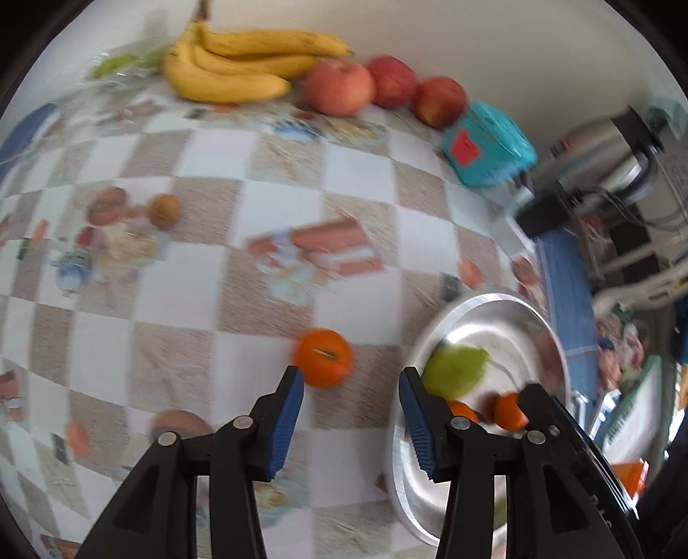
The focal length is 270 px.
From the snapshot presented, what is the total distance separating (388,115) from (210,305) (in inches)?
11.73

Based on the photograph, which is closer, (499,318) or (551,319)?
(499,318)

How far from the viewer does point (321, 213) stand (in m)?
0.20

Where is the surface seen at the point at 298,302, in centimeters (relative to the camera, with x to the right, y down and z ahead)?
(-3.5, 0.0, 17.9)

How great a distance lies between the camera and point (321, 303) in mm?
184

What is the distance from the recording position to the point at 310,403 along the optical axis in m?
0.17

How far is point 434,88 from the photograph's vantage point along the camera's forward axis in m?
0.24

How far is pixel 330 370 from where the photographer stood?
14.7 cm

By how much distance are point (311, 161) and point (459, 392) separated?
0.22 m

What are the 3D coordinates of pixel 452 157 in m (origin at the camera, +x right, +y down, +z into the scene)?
(0.123, -0.174, 0.263)

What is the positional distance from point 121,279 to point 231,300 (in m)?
0.09

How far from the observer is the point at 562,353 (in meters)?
0.21

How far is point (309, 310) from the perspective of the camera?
18.0 cm

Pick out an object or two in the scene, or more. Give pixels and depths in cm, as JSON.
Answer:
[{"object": "loose orange", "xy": [323, 358], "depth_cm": 14.7}, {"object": "bowl", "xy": [555, 340], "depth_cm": 21.4}]

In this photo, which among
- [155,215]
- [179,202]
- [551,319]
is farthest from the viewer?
[551,319]

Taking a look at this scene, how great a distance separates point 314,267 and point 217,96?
219mm

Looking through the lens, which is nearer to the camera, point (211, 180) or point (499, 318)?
point (211, 180)

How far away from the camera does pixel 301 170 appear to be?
0.20 metres
